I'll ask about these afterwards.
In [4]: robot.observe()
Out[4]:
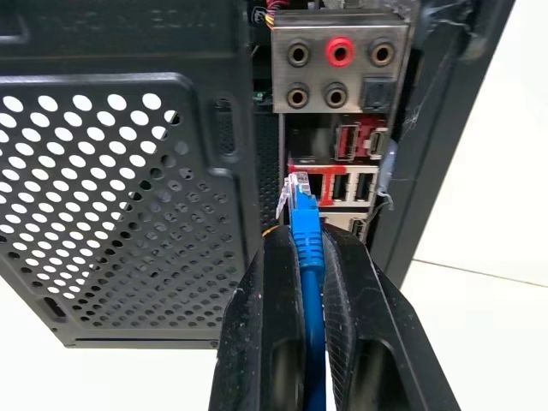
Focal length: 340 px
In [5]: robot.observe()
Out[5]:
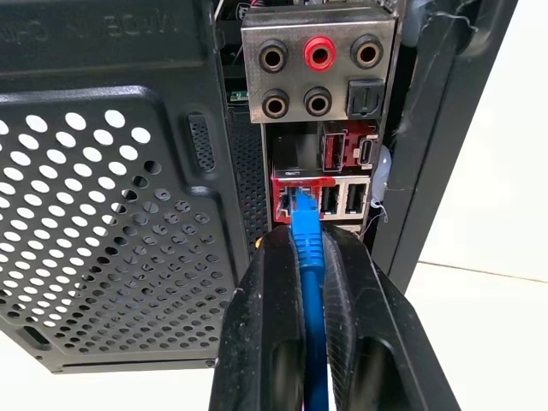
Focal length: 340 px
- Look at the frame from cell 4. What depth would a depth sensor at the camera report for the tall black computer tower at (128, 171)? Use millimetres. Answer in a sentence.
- The camera sees the tall black computer tower at (128, 171) at a depth of 120 mm.
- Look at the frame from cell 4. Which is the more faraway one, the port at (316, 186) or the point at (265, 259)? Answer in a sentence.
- Comparing how far the port at (316, 186) and the point at (265, 259) are from the camera, the farther is the port at (316, 186).
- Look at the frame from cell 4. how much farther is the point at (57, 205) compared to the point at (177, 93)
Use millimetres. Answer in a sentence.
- The offset in depth of the point at (57, 205) relative to the point at (177, 93) is 29 mm.
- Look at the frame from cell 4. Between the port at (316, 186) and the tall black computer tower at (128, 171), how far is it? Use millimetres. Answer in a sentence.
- The tall black computer tower at (128, 171) and the port at (316, 186) sit about 69 mm from each other.
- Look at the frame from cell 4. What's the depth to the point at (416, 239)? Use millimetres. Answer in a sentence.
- The point at (416, 239) has a depth from the camera of 148 mm.
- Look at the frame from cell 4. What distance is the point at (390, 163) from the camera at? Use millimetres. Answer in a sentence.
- The distance from the camera to the point at (390, 163) is 123 mm.
